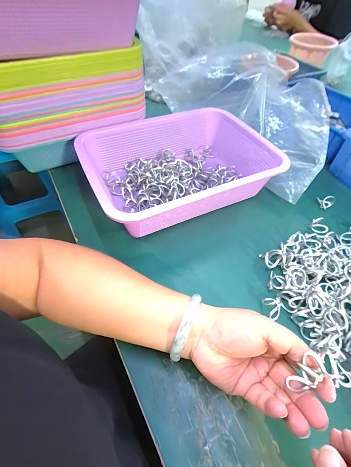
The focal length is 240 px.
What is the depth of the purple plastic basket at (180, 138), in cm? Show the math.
Endpoints: (104, 213), (280, 149)
Actual span ~ 32.3 cm
Span in pixels = sqrt((280 - 104)**2 + (213 - 149)**2) = 187 px
Depth = focal length * actual span / span in pixels = 240 * 32.3 / 187 = 41.5 cm
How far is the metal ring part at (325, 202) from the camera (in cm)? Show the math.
Endpoints: (316, 199), (335, 199)
Actual span ~ 3.3 cm
Span in pixels = 335 - 316 = 19 px
Depth = focal length * actual span / span in pixels = 240 * 3.3 / 19 = 41.7 cm
